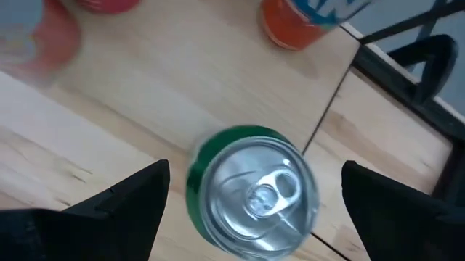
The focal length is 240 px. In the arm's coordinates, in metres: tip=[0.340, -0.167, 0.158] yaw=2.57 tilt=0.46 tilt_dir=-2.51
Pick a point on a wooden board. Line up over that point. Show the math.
Wooden board: pixel (179, 64)
Spot straight below the gripper: (237, 164)
Error right in the image ≈ -0.042 m
Error up in the image ≈ 0.087 m
Image right, in the arm's axes = (cos(yaw), sin(yaw)) = (cos(2.57), sin(2.57)) = (-0.841, 0.541)
Image up, in the arm's axes = (-sin(yaw), cos(yaw)) = (-0.541, -0.841)
Move = error right · image right + error up · image up = -0.042 · (-0.841, 0.541) + 0.087 · (-0.541, -0.841) = (-0.012, -0.096) m
Target = tip + move = (0.340, -0.167) + (-0.012, -0.096) = (0.328, -0.263) m
Distance to move = √((-0.012)² + (-0.096)²) = 0.097 m
Lined up already (within 0.02 m)? 0.097 ≥ 0.02, so no
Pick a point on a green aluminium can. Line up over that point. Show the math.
Green aluminium can: pixel (252, 201)
Spot straight below the gripper: (237, 164)
Error right in the image ≈ 0.010 m
Error up in the image ≈ -0.025 m
Image right, in the arm's axes = (cos(yaw), sin(yaw)) = (cos(2.57), sin(2.57)) = (-0.841, 0.541)
Image up, in the arm's axes = (-sin(yaw), cos(yaw)) = (-0.541, -0.841)
Move = error right · image right + error up · image up = 0.010 · (-0.841, 0.541) + (-0.025) · (-0.541, -0.841) = (0.005, 0.026) m
Target = tip + move = (0.340, -0.167) + (0.005, 0.026) = (0.345, -0.141) m
Distance to move = √(0.005² + 0.026²) = 0.026 m
Lined up already (within 0.02 m)? 0.026 ≥ 0.02, so no
